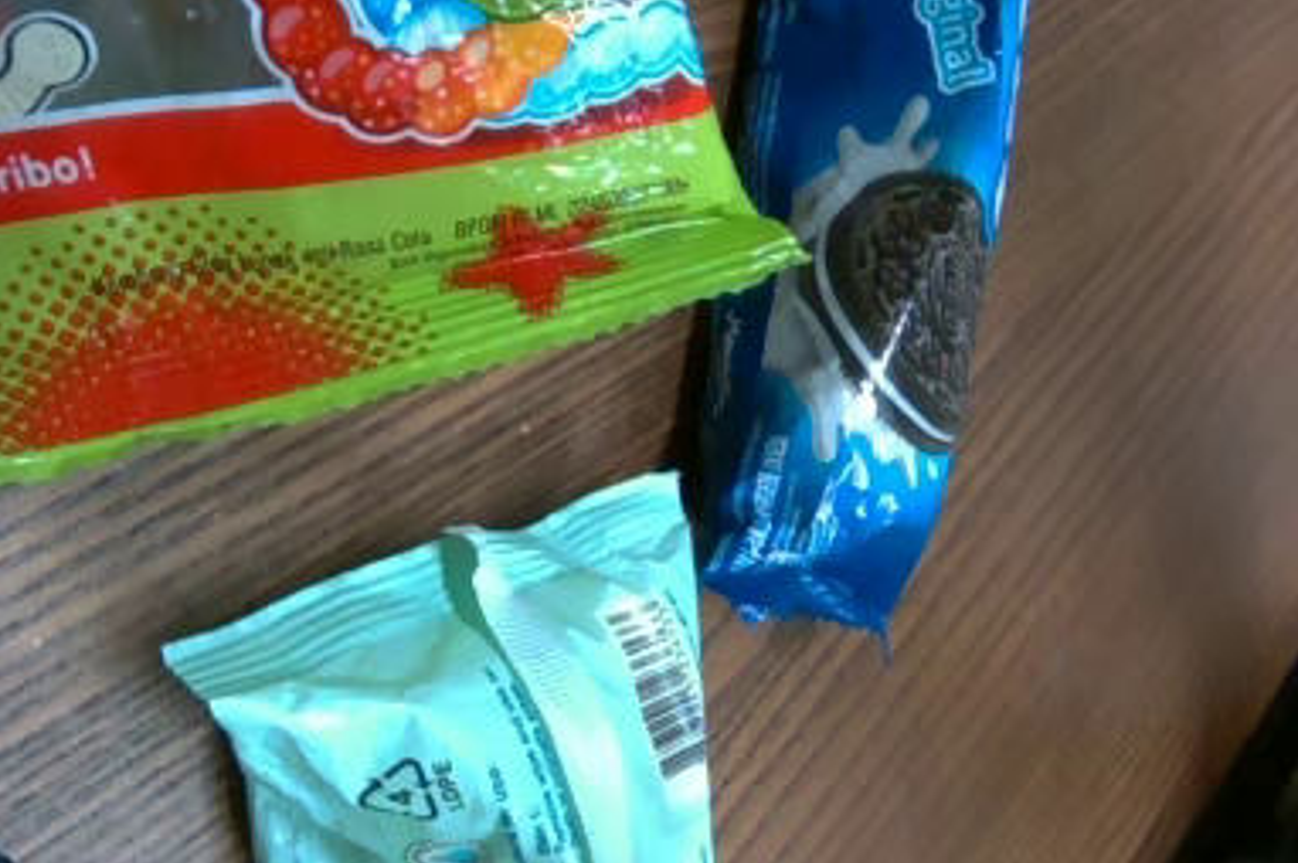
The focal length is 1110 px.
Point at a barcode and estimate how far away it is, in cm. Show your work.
Pixel: (643, 626)
Edges: (637, 599), (696, 762)
Size in the image = sqrt((696 - 637)**2 + (762 - 599)**2) = 173 px
Actual size ~ 2.5 cm
Depth = focal length * actual size / size in the image = 1110 * 2.5 / 173 = 16.0 cm
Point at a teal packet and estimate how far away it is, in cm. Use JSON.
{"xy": [453, 701], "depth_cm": 12.9}
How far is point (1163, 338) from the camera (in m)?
0.331
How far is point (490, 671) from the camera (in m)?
0.135
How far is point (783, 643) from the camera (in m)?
0.230
